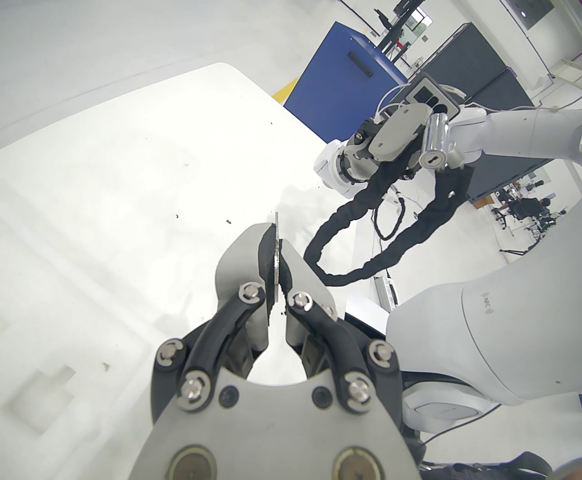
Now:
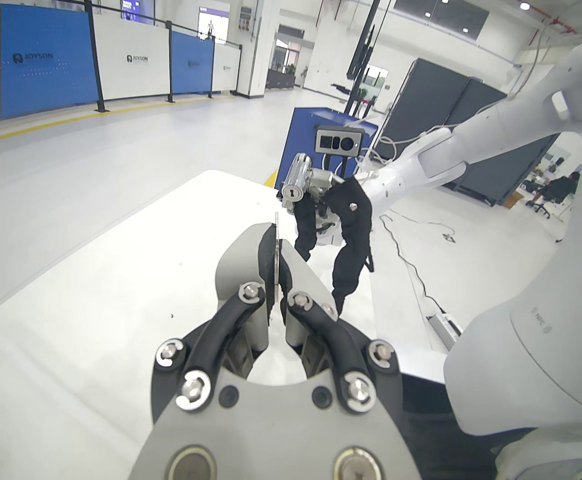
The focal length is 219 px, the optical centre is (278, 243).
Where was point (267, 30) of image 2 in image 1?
out of view
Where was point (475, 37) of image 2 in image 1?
[529, 27]
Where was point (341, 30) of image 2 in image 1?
out of view
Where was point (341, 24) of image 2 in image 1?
out of view
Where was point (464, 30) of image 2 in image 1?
[522, 13]
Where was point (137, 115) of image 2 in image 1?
out of view
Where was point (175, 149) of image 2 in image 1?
[171, 21]
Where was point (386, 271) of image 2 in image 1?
[356, 229]
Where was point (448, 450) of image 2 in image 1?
hidden
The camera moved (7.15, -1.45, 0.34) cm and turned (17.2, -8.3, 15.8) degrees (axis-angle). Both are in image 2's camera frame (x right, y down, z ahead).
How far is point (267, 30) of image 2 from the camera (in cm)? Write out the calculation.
In image 1: out of view, so can't triangulate
Depth by eye ≈ 443.5 cm
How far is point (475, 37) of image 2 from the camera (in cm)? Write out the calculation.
In image 1: (529, 27)
Lens distortion: too large to triangulate
Depth by eye ≈ 416.6 cm
